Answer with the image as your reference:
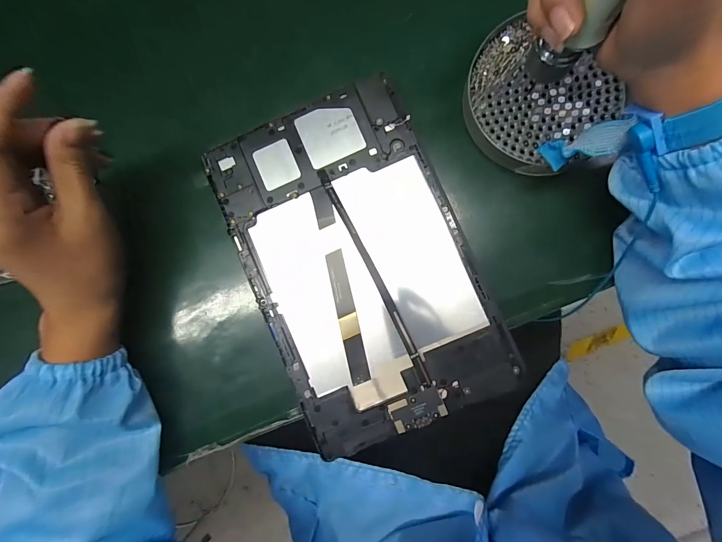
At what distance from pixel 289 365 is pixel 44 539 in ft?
0.596

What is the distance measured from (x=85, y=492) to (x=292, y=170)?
0.258 metres

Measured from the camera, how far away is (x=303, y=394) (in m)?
0.239

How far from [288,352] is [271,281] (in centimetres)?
5.3

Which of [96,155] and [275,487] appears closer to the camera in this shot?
[96,155]

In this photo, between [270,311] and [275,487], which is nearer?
[270,311]

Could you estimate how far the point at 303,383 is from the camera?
240 millimetres

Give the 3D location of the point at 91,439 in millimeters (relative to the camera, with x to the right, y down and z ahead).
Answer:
(-186, 116, 232)

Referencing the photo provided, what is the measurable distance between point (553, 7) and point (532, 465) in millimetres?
379

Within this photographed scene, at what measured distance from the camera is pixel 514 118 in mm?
252

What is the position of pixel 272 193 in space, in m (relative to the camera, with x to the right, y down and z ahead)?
(-0.065, -0.057, 0.247)

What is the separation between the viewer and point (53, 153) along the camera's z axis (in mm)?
189

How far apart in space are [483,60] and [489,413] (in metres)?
0.350

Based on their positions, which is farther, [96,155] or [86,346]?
[86,346]

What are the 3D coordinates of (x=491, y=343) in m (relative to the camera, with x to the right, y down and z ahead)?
(0.089, 0.050, 0.231)

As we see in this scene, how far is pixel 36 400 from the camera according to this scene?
0.211 metres

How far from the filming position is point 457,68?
10.37 inches

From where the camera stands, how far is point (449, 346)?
23.4 centimetres

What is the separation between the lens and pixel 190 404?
10.80 inches

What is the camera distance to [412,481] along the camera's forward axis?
329 mm

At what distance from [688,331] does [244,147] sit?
0.327 m
